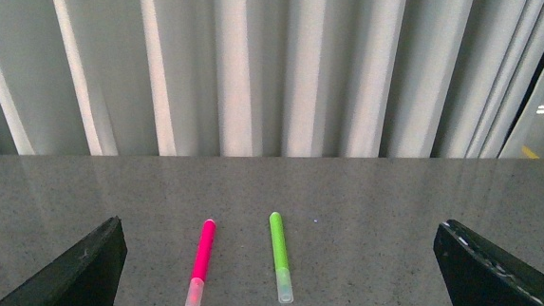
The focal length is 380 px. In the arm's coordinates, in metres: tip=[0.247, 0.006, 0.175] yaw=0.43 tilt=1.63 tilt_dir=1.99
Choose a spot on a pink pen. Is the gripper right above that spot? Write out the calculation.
Pink pen: pixel (202, 257)
Going straight down, the gripper lands: below the image
Offset right in the image ≈ -0.061 m
Offset up in the image ≈ 0.258 m
Image right, in the arm's axes = (cos(yaw), sin(yaw)) = (cos(0.43), sin(0.43)) = (0.909, 0.417)
Image up, in the arm's axes = (-sin(yaw), cos(yaw)) = (-0.417, 0.909)
Move = offset right * image right + offset up * image up = -0.061 * (0.909, 0.417) + 0.258 * (-0.417, 0.909) = (-0.163, 0.209) m
New position = tip + move = (0.247, 0.006) + (-0.163, 0.209) = (0.084, 0.215) m
Distance to move = sqrt((-0.163)^2 + 0.209^2) = 0.265 m
Lined up (within 0.02 m)? 0.265 >= 0.02, so no
